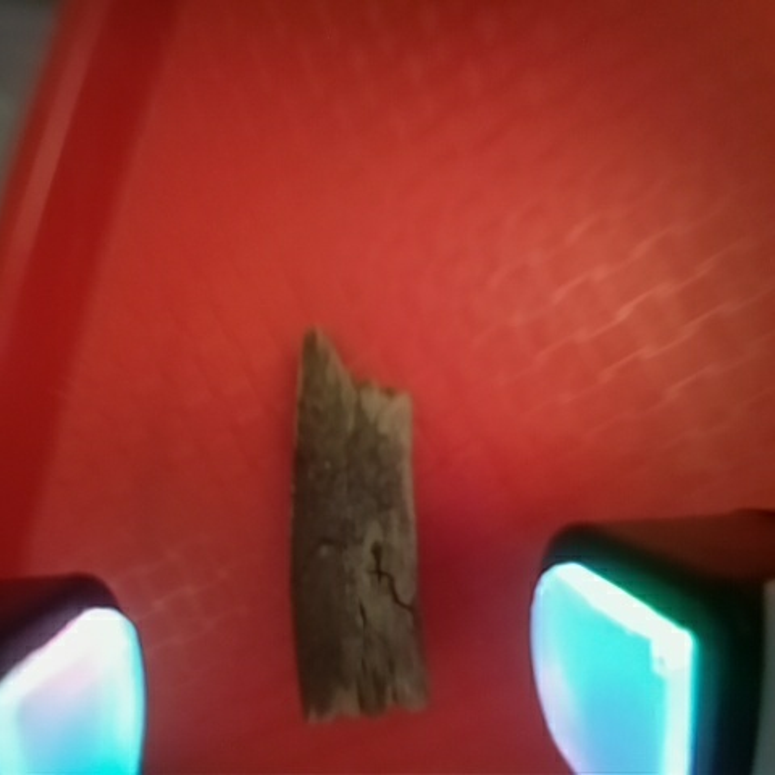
Q: Not the length, the width: how wide is the wood chip at (357, 551), in mm?
A: Edge to edge, the wood chip at (357, 551) spans 23 mm.
Q: Longest visible extent of the wood chip at (357, 551), in mm?
A: The maximum extent of the wood chip at (357, 551) is roughly 62 mm.
Q: What is the distance between the red tray at (572, 244) and the wood chip at (357, 551), measured point to point, in mm?
A: As the crow flies, the red tray at (572, 244) to the wood chip at (357, 551) is 71 mm.
